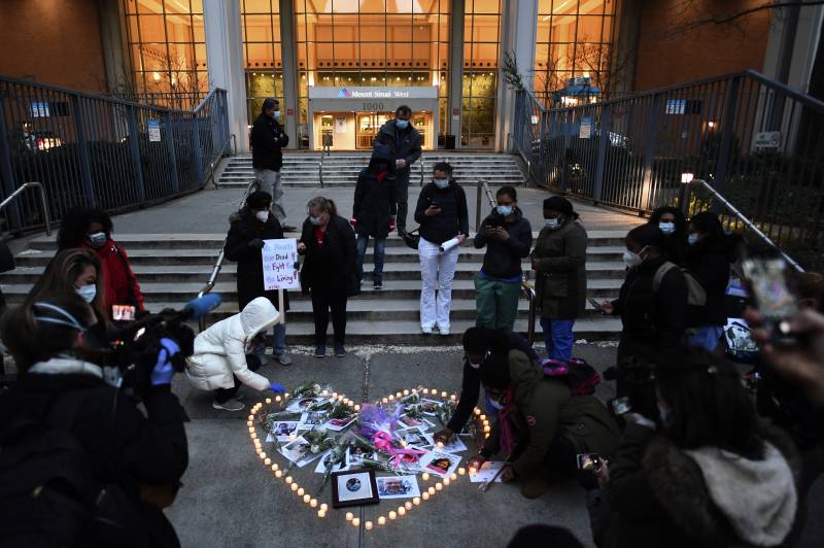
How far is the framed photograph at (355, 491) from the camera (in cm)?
337.9
